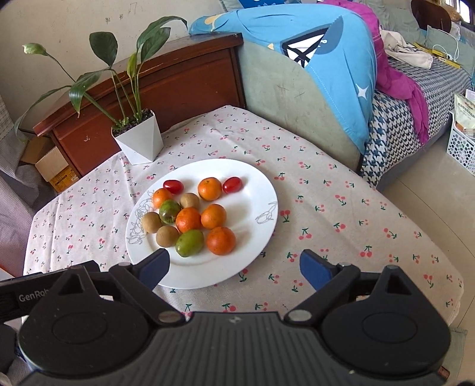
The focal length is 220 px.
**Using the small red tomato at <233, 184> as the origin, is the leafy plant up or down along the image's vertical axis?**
Up.

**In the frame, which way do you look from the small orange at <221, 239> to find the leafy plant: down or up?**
Up.

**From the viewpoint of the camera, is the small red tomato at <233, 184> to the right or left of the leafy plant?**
Right.

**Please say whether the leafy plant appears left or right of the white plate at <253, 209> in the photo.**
Left.

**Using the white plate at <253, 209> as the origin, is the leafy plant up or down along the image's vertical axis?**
Up.

